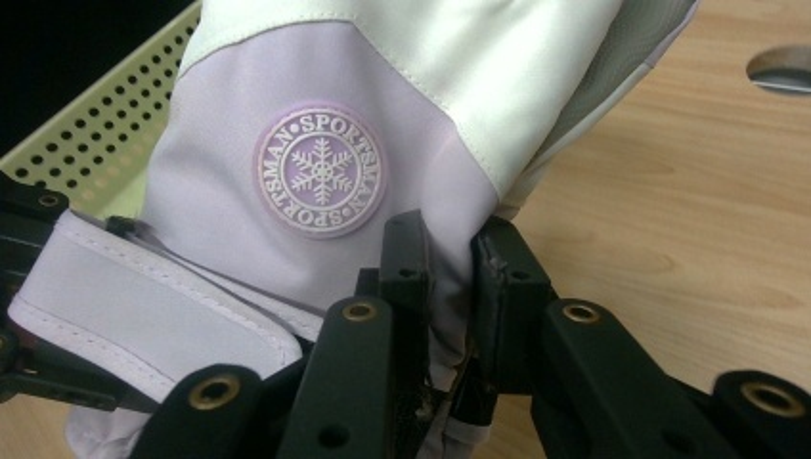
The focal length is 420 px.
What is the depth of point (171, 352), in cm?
8.9
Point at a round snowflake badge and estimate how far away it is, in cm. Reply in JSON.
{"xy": [320, 161], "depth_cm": 9.1}
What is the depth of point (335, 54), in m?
0.09
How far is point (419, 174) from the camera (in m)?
0.10
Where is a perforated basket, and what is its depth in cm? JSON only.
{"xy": [83, 157], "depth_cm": 36.8}
